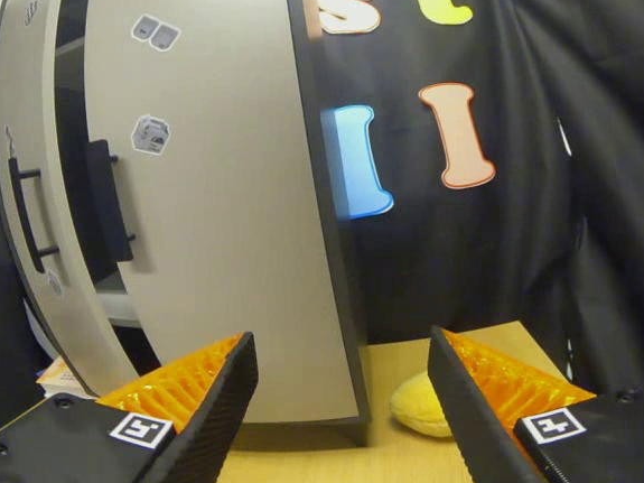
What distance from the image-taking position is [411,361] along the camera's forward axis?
0.77m

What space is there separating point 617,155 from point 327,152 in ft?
2.26

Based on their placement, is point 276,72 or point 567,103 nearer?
point 276,72

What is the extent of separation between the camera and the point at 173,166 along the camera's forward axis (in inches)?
13.42

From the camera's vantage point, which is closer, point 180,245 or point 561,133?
point 180,245

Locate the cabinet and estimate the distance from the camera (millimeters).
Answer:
(159, 144), 331 millimeters

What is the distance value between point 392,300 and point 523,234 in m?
0.40

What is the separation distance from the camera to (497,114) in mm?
822

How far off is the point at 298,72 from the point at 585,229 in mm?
854

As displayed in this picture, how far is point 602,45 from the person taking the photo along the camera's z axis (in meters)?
0.50

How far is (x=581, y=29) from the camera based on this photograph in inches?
21.12

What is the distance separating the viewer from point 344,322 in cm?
41.0

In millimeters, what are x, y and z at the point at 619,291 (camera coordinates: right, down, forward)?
(707, 178, 635)

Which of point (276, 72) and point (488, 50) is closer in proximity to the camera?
point (276, 72)

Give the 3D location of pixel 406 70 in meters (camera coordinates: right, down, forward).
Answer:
(0.215, -0.493, 0.797)

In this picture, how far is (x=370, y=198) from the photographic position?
2.628ft

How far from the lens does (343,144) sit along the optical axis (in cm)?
77.6

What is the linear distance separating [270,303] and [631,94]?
2.700ft
